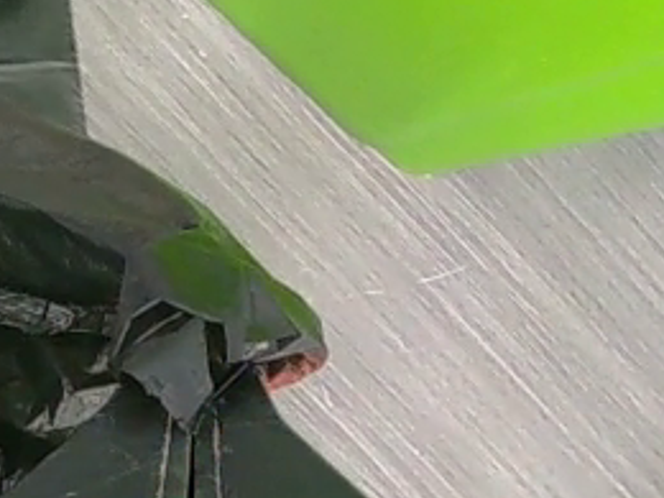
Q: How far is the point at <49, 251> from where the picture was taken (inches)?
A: 5.6 in
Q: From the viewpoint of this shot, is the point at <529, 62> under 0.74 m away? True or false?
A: True
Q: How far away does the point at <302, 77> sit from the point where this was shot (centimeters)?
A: 53.0 cm
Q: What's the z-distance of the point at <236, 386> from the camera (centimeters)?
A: 11.6 cm
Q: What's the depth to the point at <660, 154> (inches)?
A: 24.9 in
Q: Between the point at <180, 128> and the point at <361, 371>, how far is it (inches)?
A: 6.3 in
